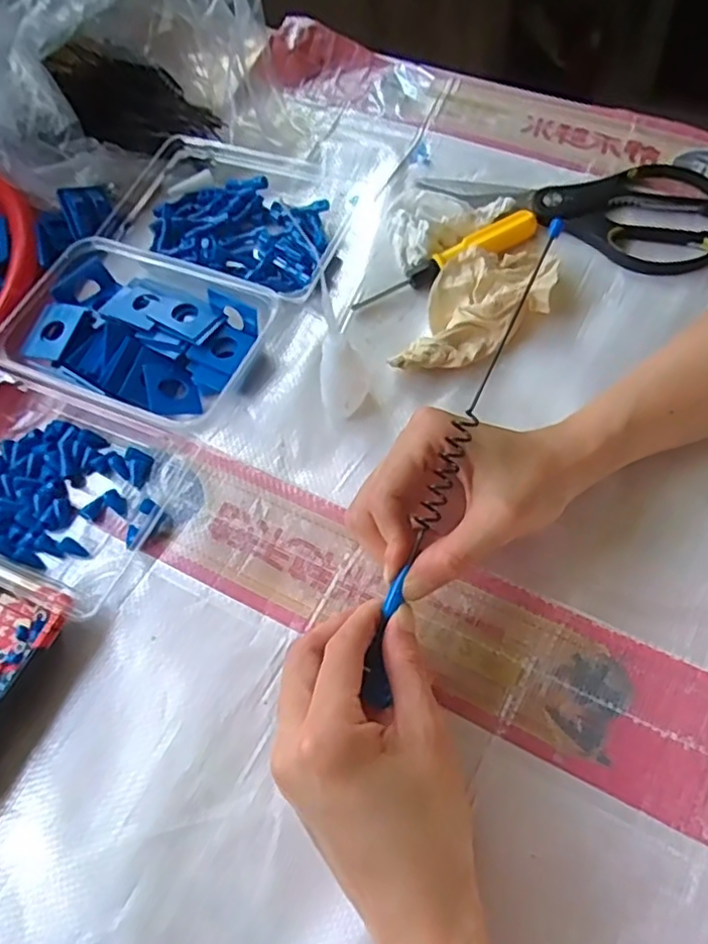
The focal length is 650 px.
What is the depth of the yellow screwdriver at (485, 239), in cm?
45.1
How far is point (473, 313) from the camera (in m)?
0.418
